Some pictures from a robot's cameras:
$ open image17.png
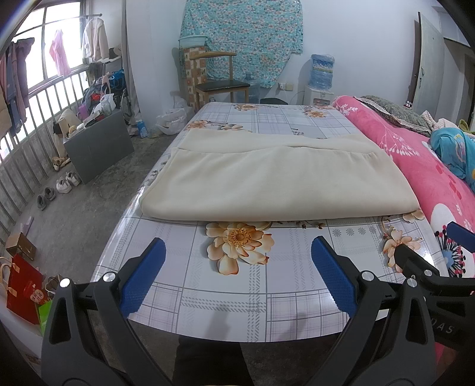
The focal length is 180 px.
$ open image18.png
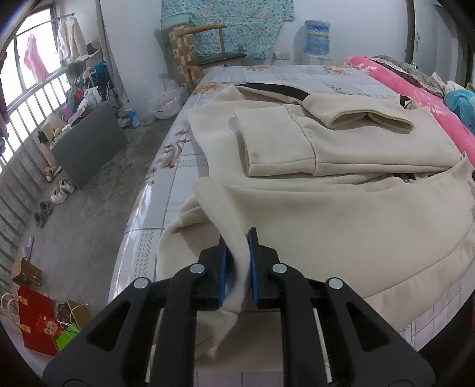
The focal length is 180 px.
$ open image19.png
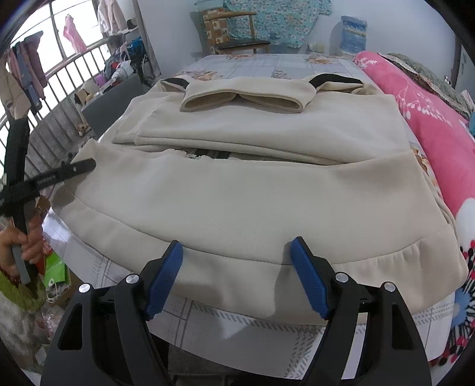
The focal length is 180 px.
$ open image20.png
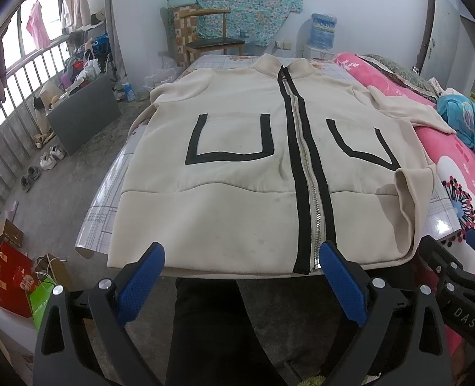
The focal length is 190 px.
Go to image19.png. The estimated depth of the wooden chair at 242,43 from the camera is 1034 millimetres.
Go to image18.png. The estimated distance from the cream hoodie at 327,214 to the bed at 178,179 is 146 millimetres.
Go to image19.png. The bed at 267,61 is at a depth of 421 millimetres.
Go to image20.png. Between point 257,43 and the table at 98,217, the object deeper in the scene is point 257,43.
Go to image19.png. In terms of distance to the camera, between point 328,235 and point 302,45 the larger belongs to point 302,45.
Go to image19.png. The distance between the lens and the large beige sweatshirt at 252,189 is 151 millimetres.
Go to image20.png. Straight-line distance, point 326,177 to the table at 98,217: 294 millimetres.
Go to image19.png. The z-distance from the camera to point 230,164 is 172 millimetres.
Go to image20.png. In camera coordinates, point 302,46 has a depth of 1524 millimetres.
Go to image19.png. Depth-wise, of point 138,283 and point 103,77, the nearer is point 138,283.
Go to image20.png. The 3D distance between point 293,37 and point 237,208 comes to 2157 millimetres.
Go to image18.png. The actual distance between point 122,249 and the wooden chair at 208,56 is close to 1611 millimetres.
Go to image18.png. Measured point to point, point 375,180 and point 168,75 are 2023 millimetres apart.
